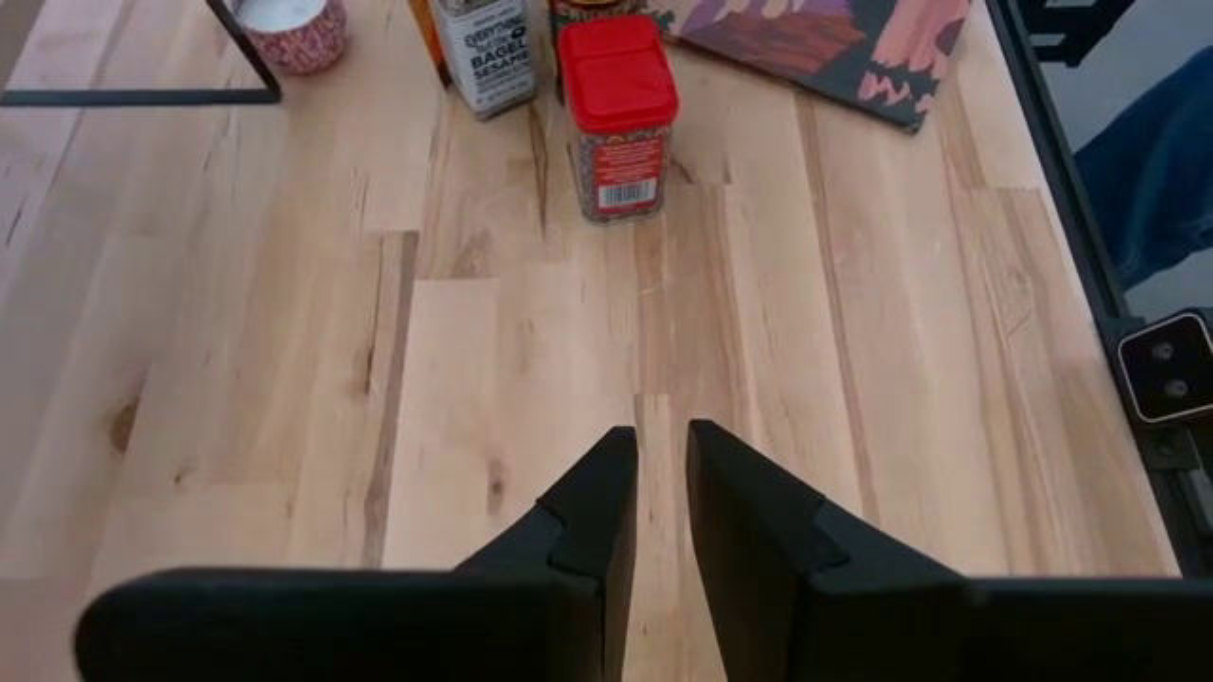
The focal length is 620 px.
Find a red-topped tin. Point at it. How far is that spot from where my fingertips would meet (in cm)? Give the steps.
Where the fingertips would meet: at (668, 454), depth ~ 11.0 cm
Red-topped tin: at (620, 93), depth ~ 27.5 cm
Forward = object depth - fingertip depth = 27.5 - 11.0 = 16.5 cm
Right of the fingertips ~ -0.6 cm
Down from the fingertips ~ -13.3 cm
Total distance = sqrt(forward**2 + right**2 + down**2) = sqrt(16.5**2 + (-0.6)**2 + (-13.3)**2) = 21.2 cm
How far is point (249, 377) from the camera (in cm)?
31.0
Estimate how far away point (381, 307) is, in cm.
32.5
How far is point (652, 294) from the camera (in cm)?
32.8
